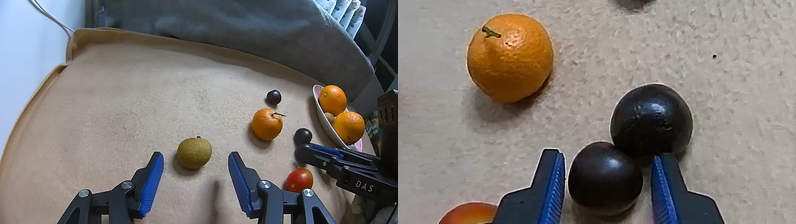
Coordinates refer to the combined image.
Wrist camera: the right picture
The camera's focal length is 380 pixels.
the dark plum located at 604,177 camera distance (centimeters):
11.4
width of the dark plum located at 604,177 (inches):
0.9
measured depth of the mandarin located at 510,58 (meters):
0.143
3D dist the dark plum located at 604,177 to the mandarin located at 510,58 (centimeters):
6.0
